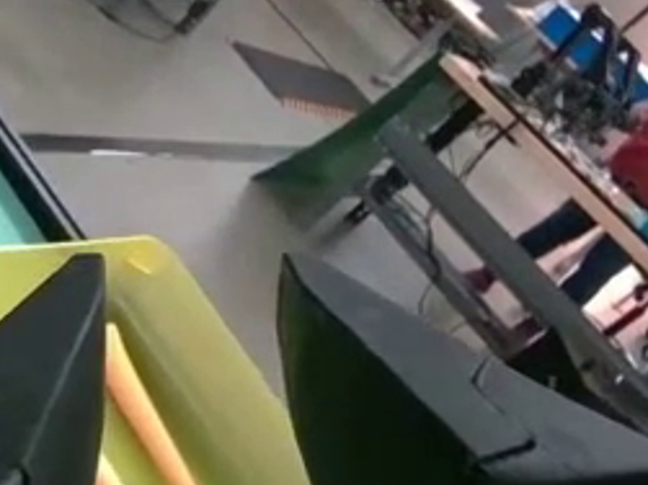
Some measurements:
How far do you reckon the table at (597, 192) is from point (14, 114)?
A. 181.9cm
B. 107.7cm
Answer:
A.
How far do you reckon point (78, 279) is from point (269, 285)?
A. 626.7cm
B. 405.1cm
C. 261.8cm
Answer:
C.
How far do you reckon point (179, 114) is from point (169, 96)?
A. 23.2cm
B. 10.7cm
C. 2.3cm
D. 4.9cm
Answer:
B.
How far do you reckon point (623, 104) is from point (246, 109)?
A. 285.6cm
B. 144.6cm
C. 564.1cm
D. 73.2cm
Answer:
B.
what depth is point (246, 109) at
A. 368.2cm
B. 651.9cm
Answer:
A.
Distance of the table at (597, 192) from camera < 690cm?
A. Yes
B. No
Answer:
A.
